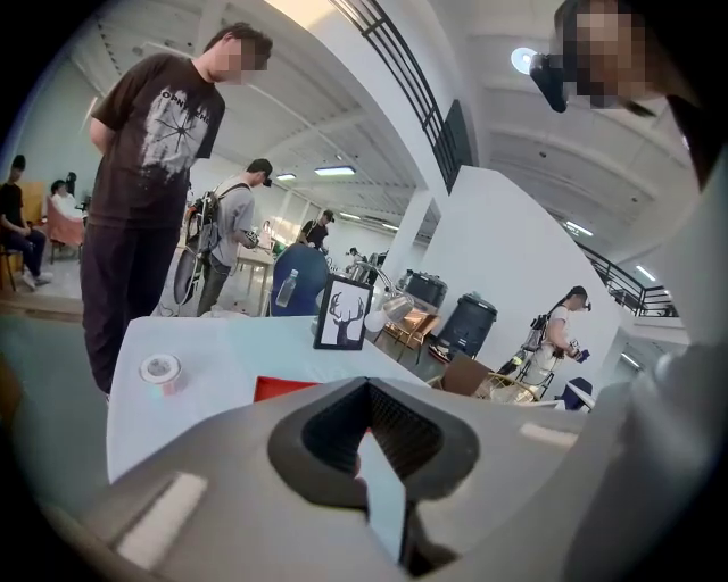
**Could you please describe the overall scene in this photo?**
This is a wide, fisheye view of a bright indoor workspace with white walls, a high ceiling and an upper level with railings. Several people are standing or sitting around the room, some of them wearing caps and backpack-like gear. In the foreground, a dark gripper is in front of a white table holding a few items.

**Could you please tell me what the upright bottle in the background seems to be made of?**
Clear plastic

**From where this photo was taken, how far away is the point at [279, 388]? [metres]**
I'd say 0.26 metres.

**depth of the point at [281, 377] relative to the point at [233, 385], how much more
[metres]**
Depth difference is 0.07 metres.

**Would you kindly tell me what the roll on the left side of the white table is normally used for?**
Sticking or sealing things

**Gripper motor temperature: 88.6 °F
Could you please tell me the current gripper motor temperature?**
The gripper motor temperature is 88.6 °F.

**Estimate how far from the lens the point at [312, 273] is. [metres]**
Roughly 1.15 metres.

**Which one is deeper in the image, the point at [433, 365] or the point at [281, 156]?**
I think the point at [281, 156].

